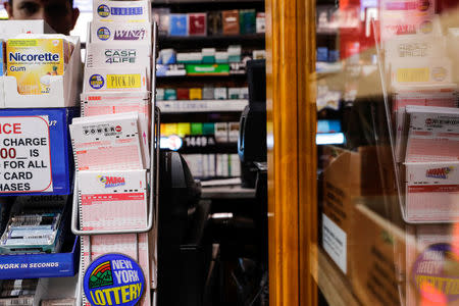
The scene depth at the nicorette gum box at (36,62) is 73.2 cm.
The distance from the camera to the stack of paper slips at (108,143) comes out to 70.3 cm.
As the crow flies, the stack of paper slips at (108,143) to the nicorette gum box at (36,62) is 14.3 cm.
